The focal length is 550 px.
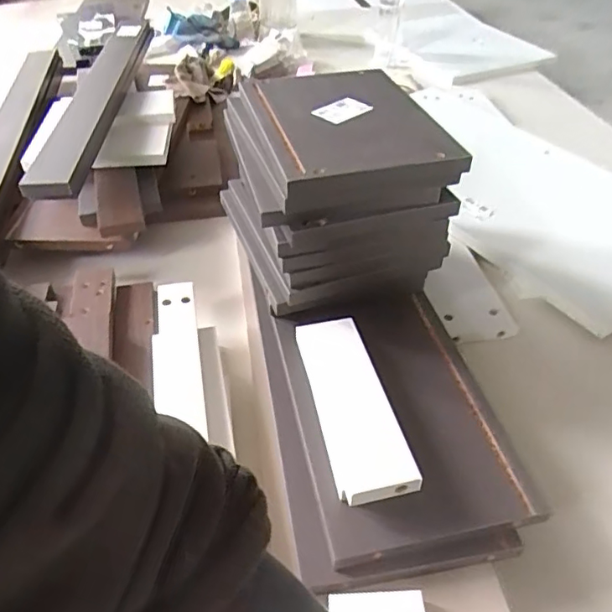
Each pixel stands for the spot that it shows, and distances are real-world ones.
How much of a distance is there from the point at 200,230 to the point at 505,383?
1.710 ft

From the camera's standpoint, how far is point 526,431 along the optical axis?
576 mm

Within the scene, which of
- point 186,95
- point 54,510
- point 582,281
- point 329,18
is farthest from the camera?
point 329,18

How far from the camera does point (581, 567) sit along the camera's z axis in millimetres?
498

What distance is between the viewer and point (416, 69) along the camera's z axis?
60.50 inches

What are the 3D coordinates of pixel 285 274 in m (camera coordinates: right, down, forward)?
(-0.021, -0.033, 0.578)

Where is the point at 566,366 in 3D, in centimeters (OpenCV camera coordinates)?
(30.4, 7.1, 64.6)

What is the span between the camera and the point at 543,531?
51.4 centimetres

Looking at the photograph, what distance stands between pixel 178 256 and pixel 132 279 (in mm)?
87

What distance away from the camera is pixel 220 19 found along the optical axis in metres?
1.617

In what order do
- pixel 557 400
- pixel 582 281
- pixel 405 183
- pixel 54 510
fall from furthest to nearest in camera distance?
pixel 582 281 > pixel 557 400 > pixel 405 183 > pixel 54 510

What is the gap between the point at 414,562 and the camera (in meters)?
0.441

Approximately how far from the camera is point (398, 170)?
1.708 ft

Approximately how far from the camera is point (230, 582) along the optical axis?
0.231 m

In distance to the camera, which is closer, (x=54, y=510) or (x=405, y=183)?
(x=54, y=510)

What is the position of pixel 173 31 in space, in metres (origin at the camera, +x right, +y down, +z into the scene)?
(-0.394, -0.815, 1.643)

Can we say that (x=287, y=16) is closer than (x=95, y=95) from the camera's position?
No

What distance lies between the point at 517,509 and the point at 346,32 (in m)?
1.746

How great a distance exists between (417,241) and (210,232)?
1.309 ft

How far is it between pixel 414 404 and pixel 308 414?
0.356 feet

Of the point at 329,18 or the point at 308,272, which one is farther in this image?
the point at 329,18

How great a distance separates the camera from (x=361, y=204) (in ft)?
1.772

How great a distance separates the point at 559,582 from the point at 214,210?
68.1cm
